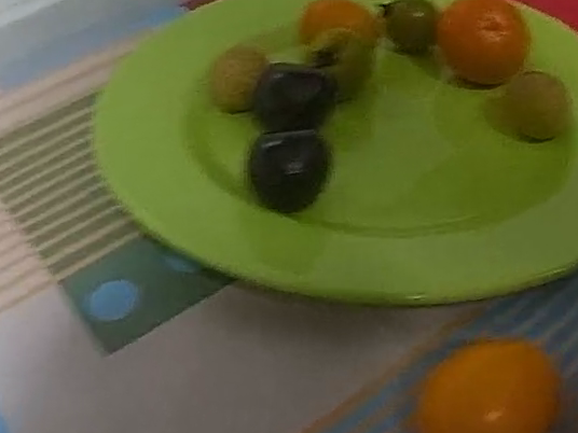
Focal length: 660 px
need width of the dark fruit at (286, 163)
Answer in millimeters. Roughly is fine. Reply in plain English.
Probably around 26 millimeters.
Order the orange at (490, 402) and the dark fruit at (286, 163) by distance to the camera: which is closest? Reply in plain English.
Closer: the orange
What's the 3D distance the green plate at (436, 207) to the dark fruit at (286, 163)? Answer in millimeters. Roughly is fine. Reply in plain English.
I get 54 millimeters.
